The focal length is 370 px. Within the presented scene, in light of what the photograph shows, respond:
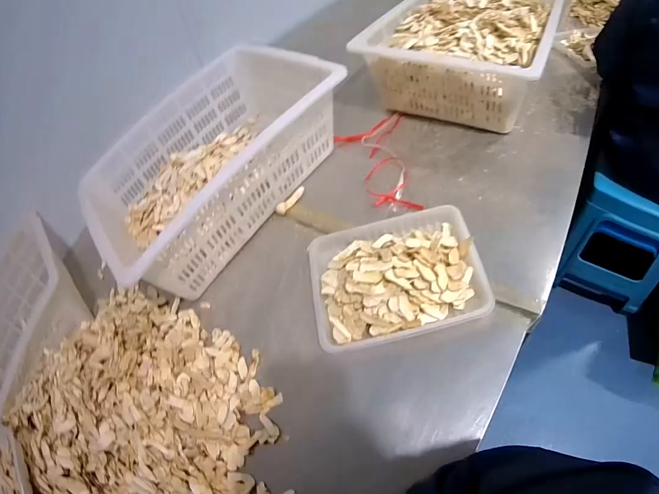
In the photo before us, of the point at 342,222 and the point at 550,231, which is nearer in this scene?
the point at 550,231

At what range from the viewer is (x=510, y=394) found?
107.0 centimetres

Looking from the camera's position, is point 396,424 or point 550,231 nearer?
point 396,424

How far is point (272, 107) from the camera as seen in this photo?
933 mm

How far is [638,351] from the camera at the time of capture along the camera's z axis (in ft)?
3.172

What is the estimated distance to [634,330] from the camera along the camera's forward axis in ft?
3.248

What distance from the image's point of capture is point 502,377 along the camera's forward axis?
1.529 feet

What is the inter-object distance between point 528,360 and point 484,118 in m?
0.871

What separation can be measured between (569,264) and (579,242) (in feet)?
0.379

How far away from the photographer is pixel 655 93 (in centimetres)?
53.4

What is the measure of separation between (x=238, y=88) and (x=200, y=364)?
2.232 ft

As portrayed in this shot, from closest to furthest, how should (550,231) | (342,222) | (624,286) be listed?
(550,231)
(342,222)
(624,286)

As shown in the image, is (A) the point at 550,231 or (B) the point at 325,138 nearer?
(A) the point at 550,231

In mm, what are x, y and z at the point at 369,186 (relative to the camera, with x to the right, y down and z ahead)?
(77, -115, 707)

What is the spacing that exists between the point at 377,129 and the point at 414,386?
54.5cm

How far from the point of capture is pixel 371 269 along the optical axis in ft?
1.769

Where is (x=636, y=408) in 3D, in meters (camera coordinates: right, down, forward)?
(0.986, 0.624, 0.874)

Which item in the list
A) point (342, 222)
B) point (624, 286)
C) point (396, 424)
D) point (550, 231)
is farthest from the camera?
point (624, 286)

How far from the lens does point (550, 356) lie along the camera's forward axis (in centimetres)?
109.5

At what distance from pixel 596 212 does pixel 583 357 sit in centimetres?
58.5

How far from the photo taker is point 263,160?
627mm

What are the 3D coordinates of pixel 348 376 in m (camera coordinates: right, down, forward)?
(0.019, 0.196, 0.542)

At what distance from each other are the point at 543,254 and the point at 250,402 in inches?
21.19
